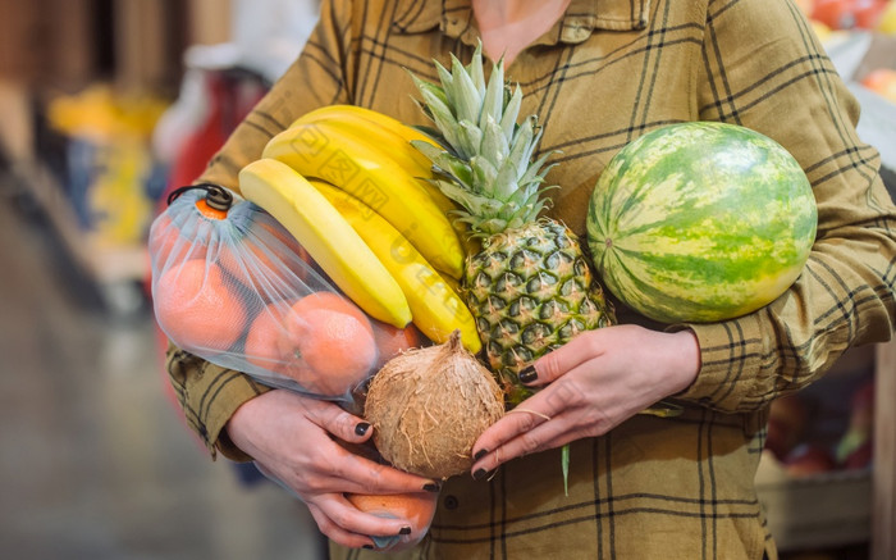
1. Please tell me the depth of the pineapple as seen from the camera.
I'd estimate 1.24 meters.
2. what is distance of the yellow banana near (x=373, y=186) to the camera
Roughly 1.26 meters from the viewpoint.
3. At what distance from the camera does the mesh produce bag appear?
Roughly 1.23 meters.
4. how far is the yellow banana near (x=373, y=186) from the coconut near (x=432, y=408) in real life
My estimate is 0.21 meters.
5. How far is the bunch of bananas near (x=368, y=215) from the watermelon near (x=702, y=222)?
Estimated: 0.29 meters.
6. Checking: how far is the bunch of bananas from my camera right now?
Somewhere near 1.25 meters.
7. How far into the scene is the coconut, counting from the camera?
Roughly 1.17 meters.
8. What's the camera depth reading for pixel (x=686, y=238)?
1.18 meters or so.
